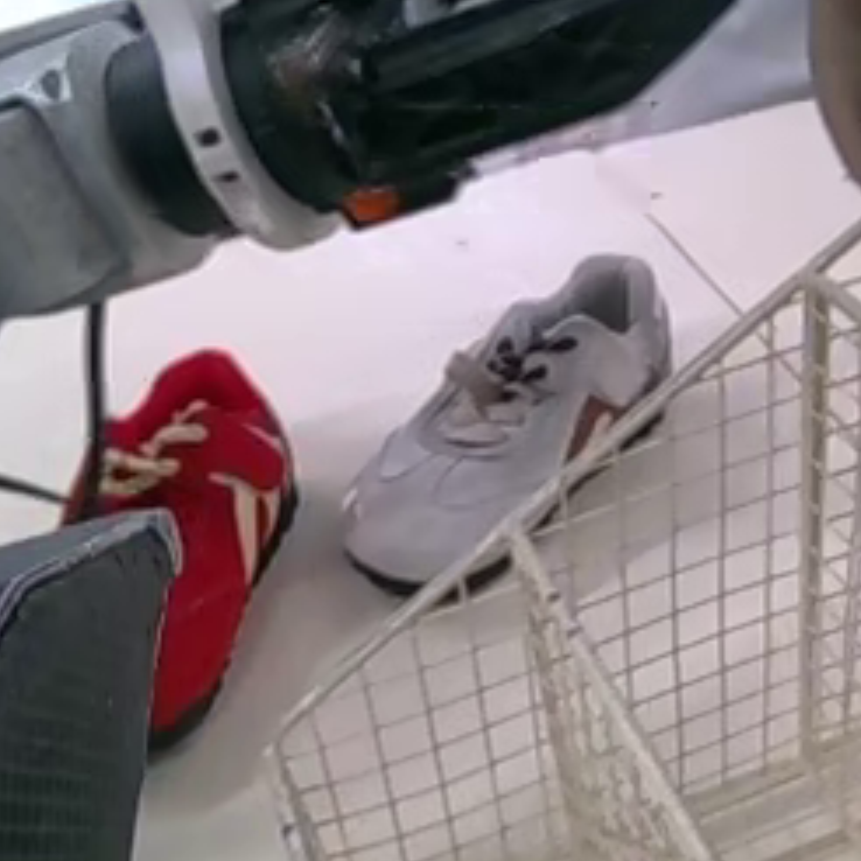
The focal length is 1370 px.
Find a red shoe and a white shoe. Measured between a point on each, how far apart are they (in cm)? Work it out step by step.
Red shoe: pixel (201, 456), depth ≈ 47.5 cm
White shoe: pixel (565, 362), depth ≈ 50.1 cm
Difference in the image plane ≈ 13.2 cm
Depth difference = 50.1 - 47.5 = 2.6 cm
Straight-line distance = √(difference in the image plane² + depth difference²) = √(13.2² + 2.6²) = 13.5 cm
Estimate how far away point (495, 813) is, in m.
0.408
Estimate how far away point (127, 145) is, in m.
0.298
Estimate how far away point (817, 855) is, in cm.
38.3
